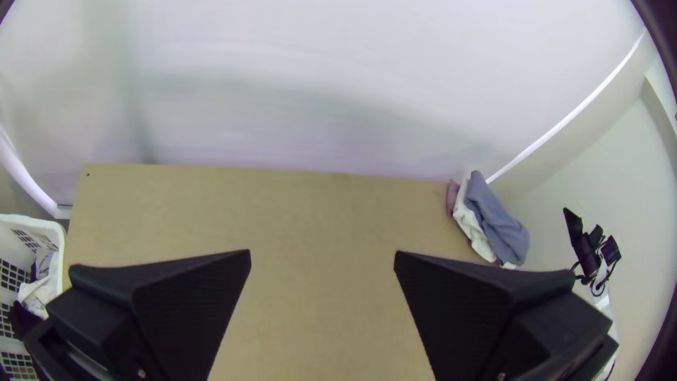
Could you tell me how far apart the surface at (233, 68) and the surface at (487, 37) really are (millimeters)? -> 487mm
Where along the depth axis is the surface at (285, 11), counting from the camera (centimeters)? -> 27.2cm
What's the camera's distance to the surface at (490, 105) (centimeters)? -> 51.9cm
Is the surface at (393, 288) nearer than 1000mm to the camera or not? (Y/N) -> Y
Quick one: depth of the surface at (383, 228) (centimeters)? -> 52.6cm
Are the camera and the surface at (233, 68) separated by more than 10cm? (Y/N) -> Y
